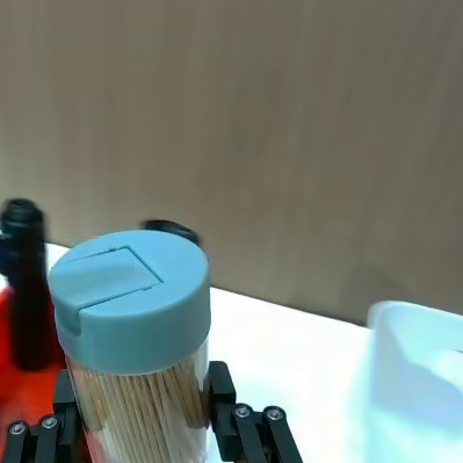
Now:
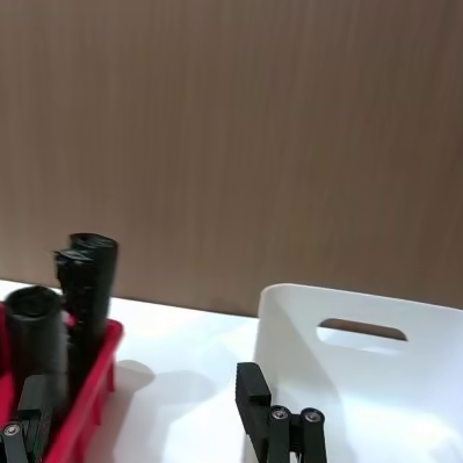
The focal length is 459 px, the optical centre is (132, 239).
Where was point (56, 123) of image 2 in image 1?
[129, 76]
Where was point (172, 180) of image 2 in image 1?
[261, 153]
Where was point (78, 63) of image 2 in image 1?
[161, 3]
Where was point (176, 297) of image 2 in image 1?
[249, 286]
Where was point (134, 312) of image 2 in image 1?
hidden
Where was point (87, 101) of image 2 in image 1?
[168, 51]
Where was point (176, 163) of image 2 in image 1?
[270, 133]
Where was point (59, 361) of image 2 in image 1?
hidden
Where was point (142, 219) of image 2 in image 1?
[219, 196]
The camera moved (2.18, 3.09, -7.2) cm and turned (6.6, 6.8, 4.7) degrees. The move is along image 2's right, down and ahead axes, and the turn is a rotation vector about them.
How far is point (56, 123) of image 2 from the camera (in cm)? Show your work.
Match in image 1: (129, 76)
Lens distortion: small
Corrected for the turn = (129, 76) rotated by (-6.6, -6.8, -4.7) degrees = (64, 135)
Shift in y = 135 - 123 = 12 px
Pixels from centre = 135 - 239 = -104 px
Depth = (focal length * move down - pixels from centre * move ahead) / shift = (459 * 3.09 - (-104) * (-7.2)) / 12 = (1418.31 - 748.8) / 12 = 669.51 / 12 = 55.8 cm
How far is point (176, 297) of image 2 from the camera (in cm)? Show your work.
Match in image 1: (249, 286)
Lens distortion: small
Corrected for the turn = (249, 286) rotated by (-6.6, -6.8, -4.7) degrees = (200, 331)
Shift in y = 331 - 297 = 34 px
Pixels from centre = 331 - 239 = 92 px
Depth = (focal length * move down - pixels from centre * move ahead) / shift = (459 * 3.09 - 92 * (-7.2)) / 34 = (1418.31 - (-662.4)) / 34 = 2080.71 / 34 = 61.2 cm
